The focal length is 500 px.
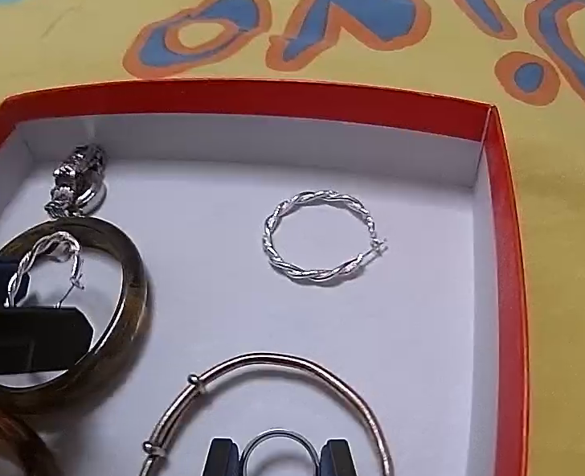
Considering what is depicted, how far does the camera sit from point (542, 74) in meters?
0.226

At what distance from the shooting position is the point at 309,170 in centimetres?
18.9

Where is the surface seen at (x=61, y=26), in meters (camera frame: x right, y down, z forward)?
(-0.174, -0.171, 0.331)

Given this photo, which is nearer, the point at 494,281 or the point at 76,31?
the point at 494,281

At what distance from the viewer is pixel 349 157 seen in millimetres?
183

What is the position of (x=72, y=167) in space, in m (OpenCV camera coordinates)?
(-0.092, -0.033, 0.194)

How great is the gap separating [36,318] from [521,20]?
1.036ft

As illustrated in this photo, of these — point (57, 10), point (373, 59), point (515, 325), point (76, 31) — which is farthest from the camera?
point (57, 10)

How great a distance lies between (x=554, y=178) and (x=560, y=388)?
90 mm

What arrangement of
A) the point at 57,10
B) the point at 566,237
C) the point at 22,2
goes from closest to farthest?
1. the point at 566,237
2. the point at 57,10
3. the point at 22,2

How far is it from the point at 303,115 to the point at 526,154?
90 millimetres

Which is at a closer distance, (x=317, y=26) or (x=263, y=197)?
(x=263, y=197)

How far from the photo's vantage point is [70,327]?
12.7 centimetres

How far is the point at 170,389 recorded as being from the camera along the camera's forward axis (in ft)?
0.447

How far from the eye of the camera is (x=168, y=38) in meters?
0.280

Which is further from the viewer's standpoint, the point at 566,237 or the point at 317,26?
the point at 317,26

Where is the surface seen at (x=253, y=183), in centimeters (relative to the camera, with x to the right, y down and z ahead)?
(-1.5, -2.1, 18.8)

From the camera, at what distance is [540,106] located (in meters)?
0.206

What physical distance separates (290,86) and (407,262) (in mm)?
73

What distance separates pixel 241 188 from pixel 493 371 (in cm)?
11.2

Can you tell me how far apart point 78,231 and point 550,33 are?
0.292 m

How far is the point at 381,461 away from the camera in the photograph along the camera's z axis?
0.117m

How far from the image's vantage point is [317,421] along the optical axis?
0.127 metres
